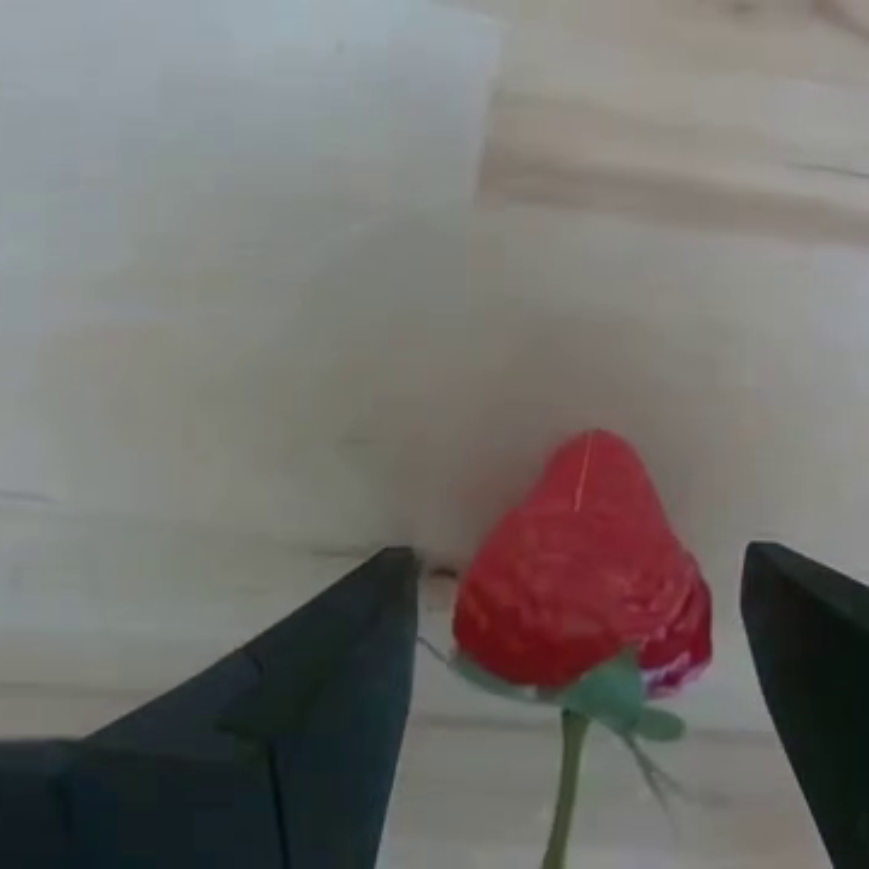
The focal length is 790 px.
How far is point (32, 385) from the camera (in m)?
0.10
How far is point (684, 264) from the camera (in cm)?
10.3
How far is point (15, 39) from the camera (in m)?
0.09
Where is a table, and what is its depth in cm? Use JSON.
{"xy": [95, 288], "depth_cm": 9.6}
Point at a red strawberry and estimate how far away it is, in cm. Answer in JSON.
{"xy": [575, 580], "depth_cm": 8.8}
